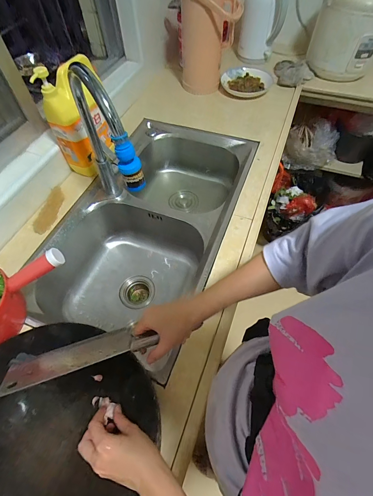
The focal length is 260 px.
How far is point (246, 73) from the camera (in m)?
1.01
